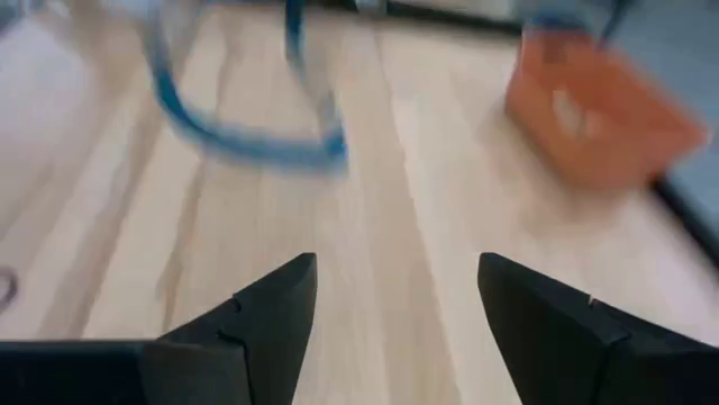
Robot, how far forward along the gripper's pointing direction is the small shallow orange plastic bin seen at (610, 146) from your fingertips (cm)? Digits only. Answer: 24.5
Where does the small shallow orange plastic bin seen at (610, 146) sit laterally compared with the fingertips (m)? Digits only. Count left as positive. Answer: -0.225
